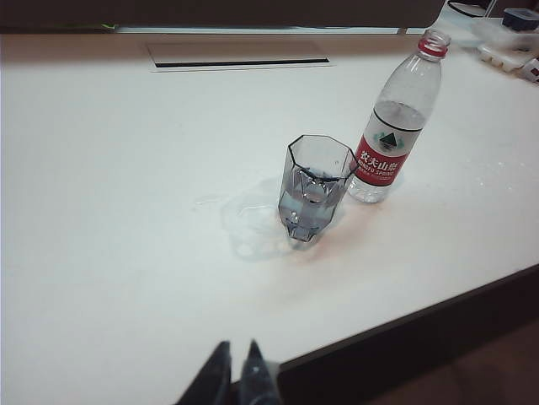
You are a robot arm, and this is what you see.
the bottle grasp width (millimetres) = 61
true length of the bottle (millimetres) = 224
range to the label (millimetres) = 476
